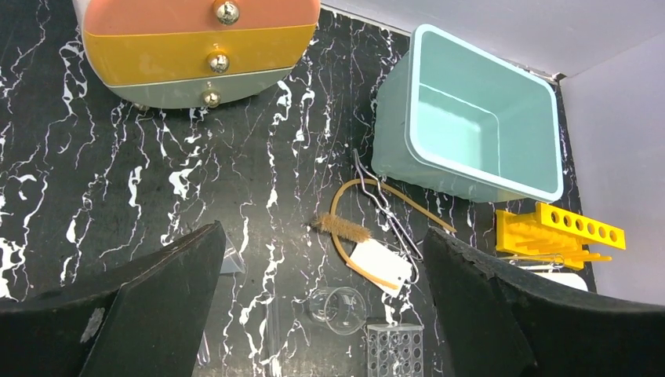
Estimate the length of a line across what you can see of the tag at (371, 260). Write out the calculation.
True size ≈ 9.8 cm
Endpoints: (354, 249), (404, 282)
Size in pixels = √((404 − 354)² + (282 − 249)²) = 60 px
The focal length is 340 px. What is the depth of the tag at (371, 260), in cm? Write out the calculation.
Distance = focal length × true size / size in pixels = 340 × 9.8 / 60 = 55.5 cm
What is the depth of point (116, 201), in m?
0.411
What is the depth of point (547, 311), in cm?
6.6
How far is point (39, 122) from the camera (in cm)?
39.8
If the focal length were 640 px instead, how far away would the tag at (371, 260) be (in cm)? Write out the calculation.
Distance = focal length × true size / size in pixels = 640 × 9.8 / 60 = 104.5 cm
